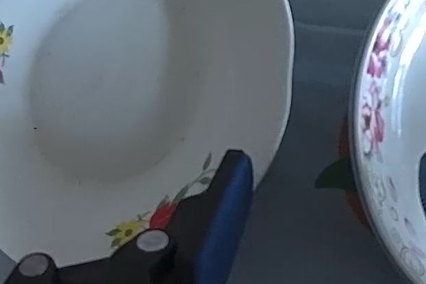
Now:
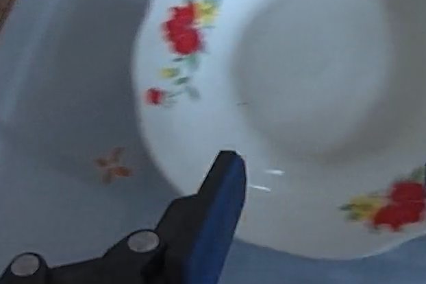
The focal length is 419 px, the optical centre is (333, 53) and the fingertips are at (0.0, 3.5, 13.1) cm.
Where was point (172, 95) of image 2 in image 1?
out of view
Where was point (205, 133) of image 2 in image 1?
[1, 161]
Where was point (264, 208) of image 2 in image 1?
[44, 234]
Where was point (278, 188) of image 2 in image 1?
[62, 214]
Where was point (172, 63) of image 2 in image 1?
out of view
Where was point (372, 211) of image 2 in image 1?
[130, 237]
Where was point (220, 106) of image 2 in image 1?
[14, 133]
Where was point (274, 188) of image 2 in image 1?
[59, 213]
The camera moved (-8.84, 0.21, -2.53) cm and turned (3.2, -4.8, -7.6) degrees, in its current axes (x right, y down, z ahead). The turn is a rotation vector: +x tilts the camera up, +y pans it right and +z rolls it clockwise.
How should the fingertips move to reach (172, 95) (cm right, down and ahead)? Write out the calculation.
Match in image 1: out of view, so can't triangulate
Estimated depth ≈ 17.9 cm
Right of the camera ≈ -7.3 cm
Down from the camera ≈ 1.9 cm
Offset = (right, down, depth) - fingertips = (-7.3, 1.9, 17.9) - (0.0, 3.5, 13.1) = (-7.3, -1.6, 4.8) cm
Between the fingers? no
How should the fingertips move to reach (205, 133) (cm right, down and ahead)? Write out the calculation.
Match in image 1: (1, 161)
Lens distortion: too large to triangulate
Estimated depth ≈ 18.0 cm
Right of the camera ≈ -5.7 cm
Down from the camera ≈ 3.6 cm
Offset = (right, down, depth) - fingertips = (-5.7, 3.6, 18.0) - (0.0, 3.5, 13.1) = (-5.7, 0.1, 4.9) cm
Between the fingers? no
